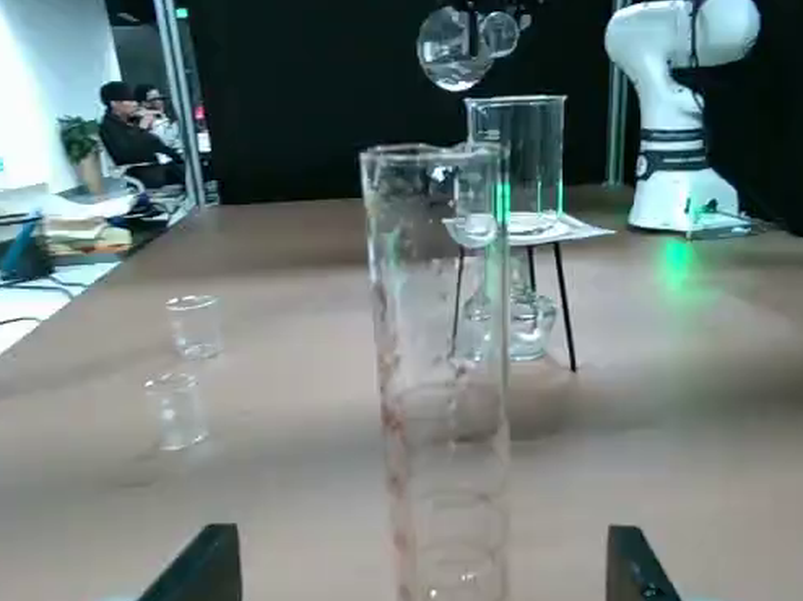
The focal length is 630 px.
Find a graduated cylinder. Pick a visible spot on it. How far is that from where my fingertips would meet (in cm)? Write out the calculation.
Where the fingertips would meet: at (427, 535), depth ≈ 15.6 cm
Graduated cylinder: at (439, 419), depth ≈ 13.6 cm
Forward = object depth − fingertip depth = 13.6 − 15.6 = -2.0 cm
Right of the fingertips ≈ 0.4 cm
Down from the fingertips ≈ -3.1 cm
Distance = √(forward² + right² + down²) = √((-2.0)² + 0.4² + (-3.1)²) = 3.7 cm
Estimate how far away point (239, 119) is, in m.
1.579
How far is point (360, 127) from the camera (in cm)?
161.9
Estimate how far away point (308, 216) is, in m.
1.453
